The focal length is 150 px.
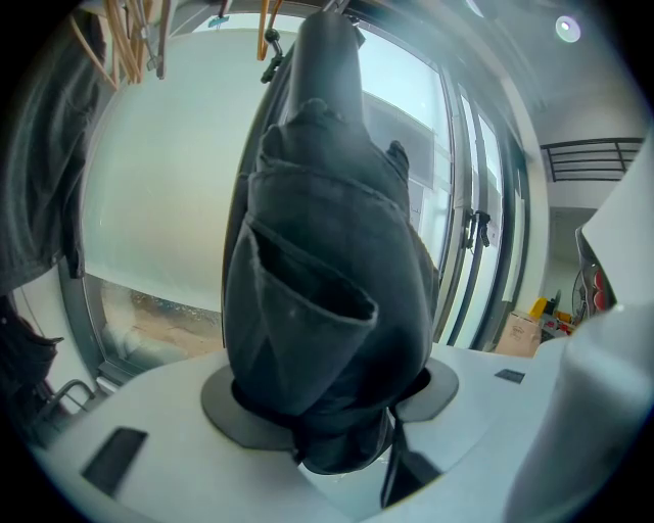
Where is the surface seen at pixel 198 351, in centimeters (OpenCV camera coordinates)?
(-92.3, 64.7, 81.2)

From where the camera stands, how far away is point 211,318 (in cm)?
122.6

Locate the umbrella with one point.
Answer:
[327, 307]

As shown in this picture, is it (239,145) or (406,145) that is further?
(406,145)

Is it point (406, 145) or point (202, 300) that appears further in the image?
point (406, 145)

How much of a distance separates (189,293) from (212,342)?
96.9 centimetres

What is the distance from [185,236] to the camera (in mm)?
325

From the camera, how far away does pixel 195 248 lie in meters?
0.339

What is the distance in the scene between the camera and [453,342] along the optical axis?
643 mm

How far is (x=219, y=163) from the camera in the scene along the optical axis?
12.19 inches

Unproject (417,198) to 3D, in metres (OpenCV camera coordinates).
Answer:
(0.328, -0.232, 0.502)

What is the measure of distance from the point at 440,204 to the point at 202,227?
2.769ft

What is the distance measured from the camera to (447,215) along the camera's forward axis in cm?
56.7

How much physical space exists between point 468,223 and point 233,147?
96.9 centimetres

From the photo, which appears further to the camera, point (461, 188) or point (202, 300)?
point (461, 188)

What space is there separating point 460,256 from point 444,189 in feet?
1.108

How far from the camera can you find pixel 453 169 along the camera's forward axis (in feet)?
1.722

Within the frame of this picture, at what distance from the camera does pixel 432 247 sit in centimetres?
56.7
